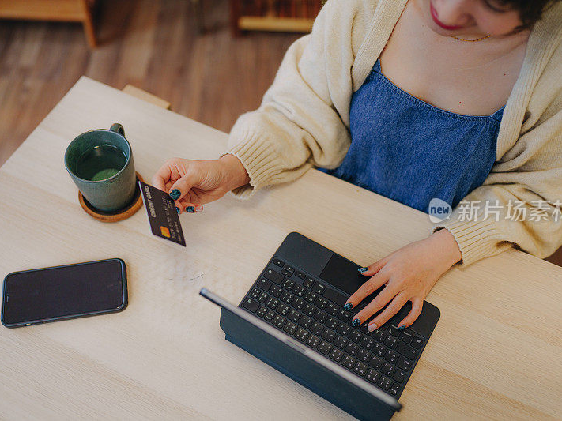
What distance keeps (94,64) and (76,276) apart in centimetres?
146

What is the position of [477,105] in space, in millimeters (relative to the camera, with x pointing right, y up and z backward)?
(335, 179, -787)

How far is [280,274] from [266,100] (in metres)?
0.36

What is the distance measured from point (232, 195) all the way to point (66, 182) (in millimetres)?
304

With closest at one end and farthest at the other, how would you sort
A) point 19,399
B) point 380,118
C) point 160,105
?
point 19,399 < point 380,118 < point 160,105

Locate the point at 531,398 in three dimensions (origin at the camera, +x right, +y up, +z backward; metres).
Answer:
(0.39, -0.29, -0.71)

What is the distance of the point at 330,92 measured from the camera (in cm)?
85

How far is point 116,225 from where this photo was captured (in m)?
0.83

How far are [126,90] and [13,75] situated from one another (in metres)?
1.04

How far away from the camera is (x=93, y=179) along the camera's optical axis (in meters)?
0.80

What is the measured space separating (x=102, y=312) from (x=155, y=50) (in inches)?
60.8

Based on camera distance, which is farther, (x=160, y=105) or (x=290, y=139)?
(x=160, y=105)

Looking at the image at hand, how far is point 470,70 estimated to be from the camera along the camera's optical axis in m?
0.77

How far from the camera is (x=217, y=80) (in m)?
1.95

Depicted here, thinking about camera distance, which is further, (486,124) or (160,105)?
(160,105)

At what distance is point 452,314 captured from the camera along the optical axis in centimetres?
77

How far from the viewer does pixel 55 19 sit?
194 centimetres

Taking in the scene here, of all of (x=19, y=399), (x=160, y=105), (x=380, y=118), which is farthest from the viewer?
(x=160, y=105)

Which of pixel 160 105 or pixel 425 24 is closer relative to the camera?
pixel 425 24

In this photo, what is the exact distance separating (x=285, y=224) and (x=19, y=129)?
1452 mm

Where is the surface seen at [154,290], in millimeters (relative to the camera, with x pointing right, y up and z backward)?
(-211, -133, -781)

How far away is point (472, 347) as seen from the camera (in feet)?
2.45

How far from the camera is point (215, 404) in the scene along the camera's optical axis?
70cm
